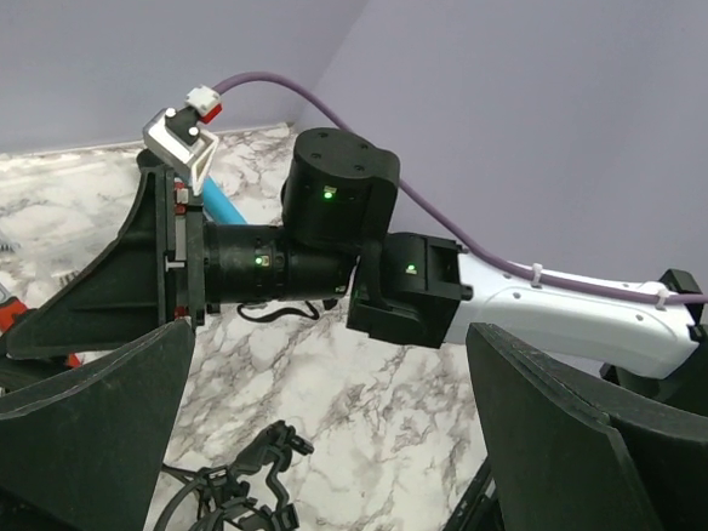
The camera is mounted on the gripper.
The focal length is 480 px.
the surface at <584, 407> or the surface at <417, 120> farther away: The surface at <417, 120>
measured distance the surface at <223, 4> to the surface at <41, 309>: 55 cm
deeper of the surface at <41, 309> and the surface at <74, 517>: The surface at <41, 309>
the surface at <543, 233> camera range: 81 cm
